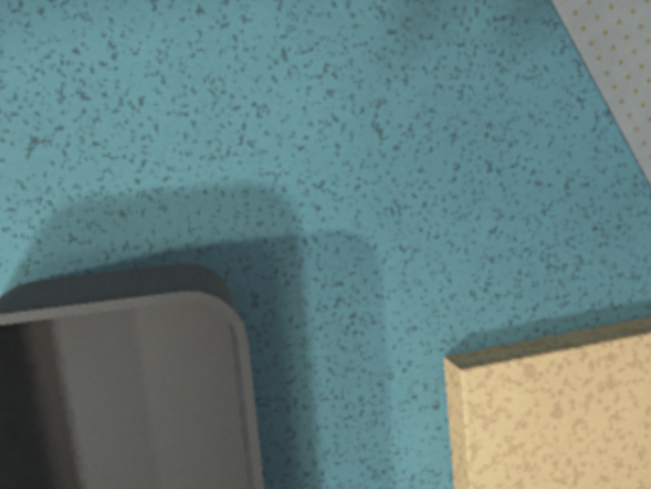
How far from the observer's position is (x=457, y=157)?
0.293 m

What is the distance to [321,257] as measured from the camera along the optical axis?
0.937 ft

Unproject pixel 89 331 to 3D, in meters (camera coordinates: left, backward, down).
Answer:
(0.103, -0.263, 0.038)

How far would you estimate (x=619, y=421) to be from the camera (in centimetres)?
31.1

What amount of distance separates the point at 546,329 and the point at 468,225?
0.225ft

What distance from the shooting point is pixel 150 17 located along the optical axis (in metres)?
0.253

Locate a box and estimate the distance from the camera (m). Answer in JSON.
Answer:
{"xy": [597, 476], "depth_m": 0.314}

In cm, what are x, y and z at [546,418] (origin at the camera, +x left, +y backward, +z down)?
(-10.4, -30.2, 8.3)

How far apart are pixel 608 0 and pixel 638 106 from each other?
187 millimetres

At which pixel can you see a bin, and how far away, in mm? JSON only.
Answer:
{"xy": [112, 446], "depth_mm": 273}

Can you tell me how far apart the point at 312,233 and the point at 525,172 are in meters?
0.104

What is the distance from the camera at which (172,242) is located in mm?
269

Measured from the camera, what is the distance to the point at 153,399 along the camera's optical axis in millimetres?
274

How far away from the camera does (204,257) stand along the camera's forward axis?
0.273 metres

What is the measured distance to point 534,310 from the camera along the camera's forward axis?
0.315m
